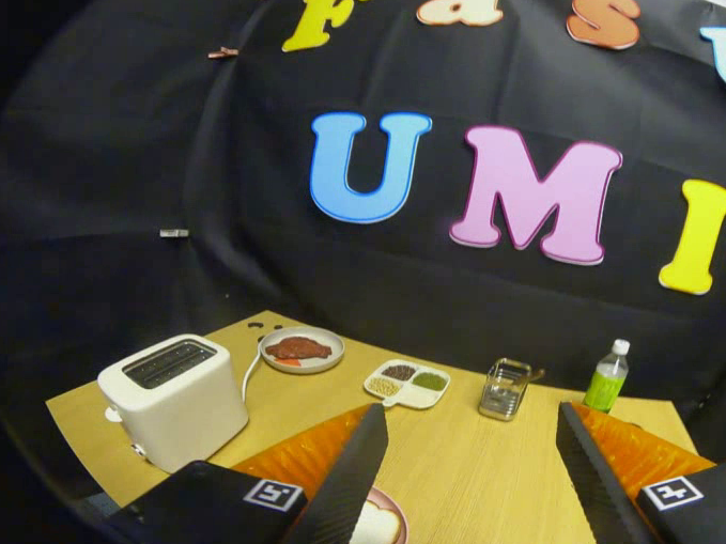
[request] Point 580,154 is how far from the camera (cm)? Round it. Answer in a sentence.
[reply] That's 57 cm.
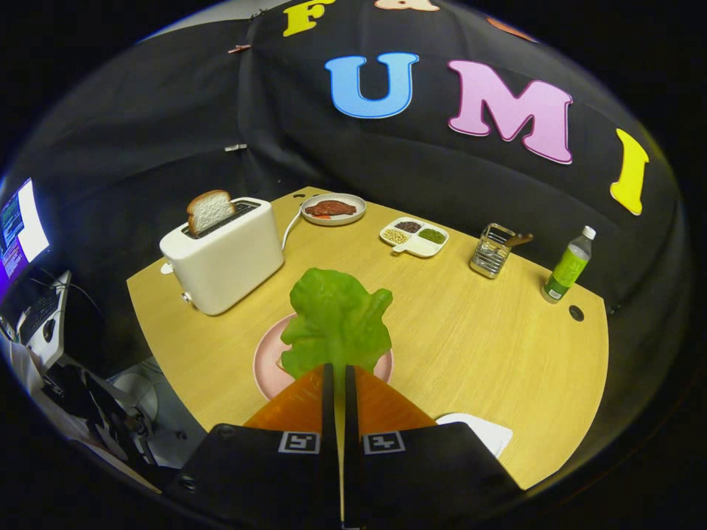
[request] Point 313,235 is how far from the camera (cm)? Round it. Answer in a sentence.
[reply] That's 59 cm.
